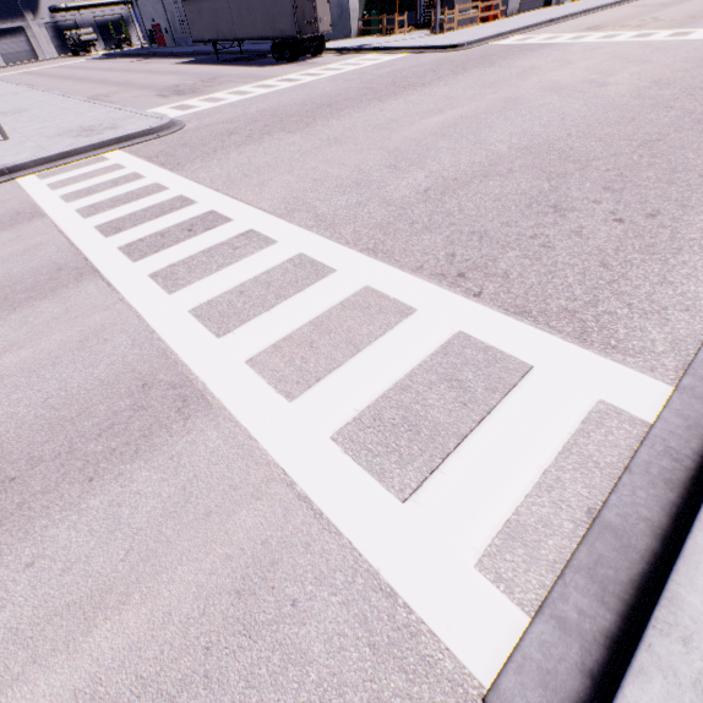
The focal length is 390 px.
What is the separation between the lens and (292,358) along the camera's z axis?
416 centimetres

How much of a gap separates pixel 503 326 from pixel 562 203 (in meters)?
3.31

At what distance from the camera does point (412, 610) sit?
8.00ft

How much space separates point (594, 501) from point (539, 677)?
120cm

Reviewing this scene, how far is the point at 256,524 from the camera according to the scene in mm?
2895

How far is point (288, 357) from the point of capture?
4177 millimetres

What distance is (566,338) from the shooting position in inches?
158

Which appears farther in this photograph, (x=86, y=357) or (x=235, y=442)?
(x=86, y=357)

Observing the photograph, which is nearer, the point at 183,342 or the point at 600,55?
the point at 183,342

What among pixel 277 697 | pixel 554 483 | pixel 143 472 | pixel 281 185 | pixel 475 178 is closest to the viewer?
pixel 277 697

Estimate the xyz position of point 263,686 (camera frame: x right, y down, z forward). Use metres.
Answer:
(-0.49, 1.86, 2.23)

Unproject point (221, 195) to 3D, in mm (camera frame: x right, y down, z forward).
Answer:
(-2713, -3247, 7946)

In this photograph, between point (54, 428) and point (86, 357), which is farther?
point (86, 357)

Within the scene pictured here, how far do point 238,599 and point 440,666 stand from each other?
127cm

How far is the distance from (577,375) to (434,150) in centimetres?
697

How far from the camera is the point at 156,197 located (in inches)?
324

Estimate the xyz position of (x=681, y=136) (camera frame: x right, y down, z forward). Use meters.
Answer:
(6.56, -4.29, 7.86)

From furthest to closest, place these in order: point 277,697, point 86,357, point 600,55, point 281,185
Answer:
point 600,55 → point 281,185 → point 86,357 → point 277,697

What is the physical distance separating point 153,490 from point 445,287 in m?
3.76

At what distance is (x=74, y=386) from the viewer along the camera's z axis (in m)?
4.14

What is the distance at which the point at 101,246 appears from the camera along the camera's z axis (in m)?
6.66

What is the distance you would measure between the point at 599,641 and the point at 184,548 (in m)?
2.61

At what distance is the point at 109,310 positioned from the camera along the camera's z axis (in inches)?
203
